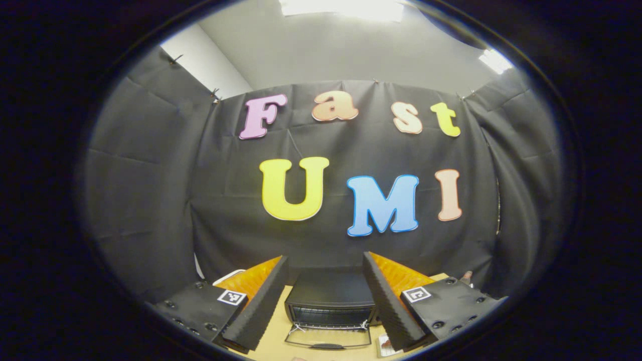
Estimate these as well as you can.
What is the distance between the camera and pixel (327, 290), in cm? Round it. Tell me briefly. About 43 centimeters.
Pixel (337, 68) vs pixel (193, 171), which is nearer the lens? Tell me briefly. Closer: pixel (193, 171)
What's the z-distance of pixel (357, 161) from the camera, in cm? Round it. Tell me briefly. Estimated at 74 centimeters.
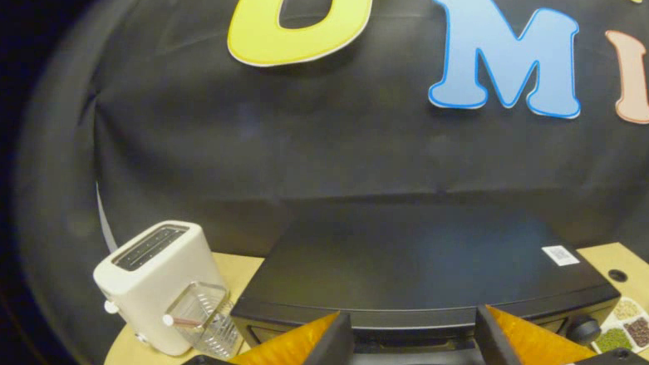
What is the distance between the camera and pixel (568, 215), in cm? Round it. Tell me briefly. About 40 centimeters.
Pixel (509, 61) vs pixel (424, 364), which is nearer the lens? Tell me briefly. Closer: pixel (424, 364)
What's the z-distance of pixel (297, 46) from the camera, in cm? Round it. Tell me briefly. Estimated at 41 centimeters.
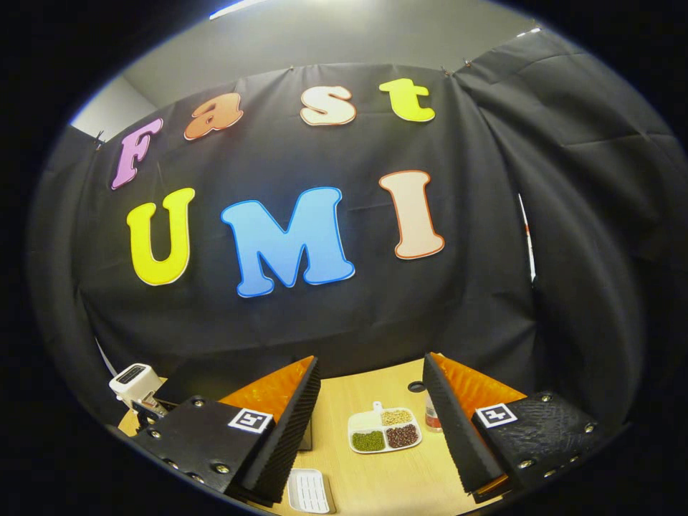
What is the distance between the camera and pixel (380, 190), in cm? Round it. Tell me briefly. About 64 centimeters.
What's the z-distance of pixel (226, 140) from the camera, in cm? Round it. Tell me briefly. Estimated at 58 centimeters.
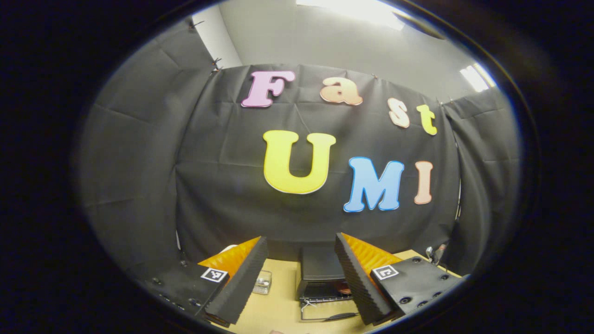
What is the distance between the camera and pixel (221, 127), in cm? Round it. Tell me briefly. About 70 centimeters.
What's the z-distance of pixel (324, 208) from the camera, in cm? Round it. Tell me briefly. Estimated at 66 centimeters.
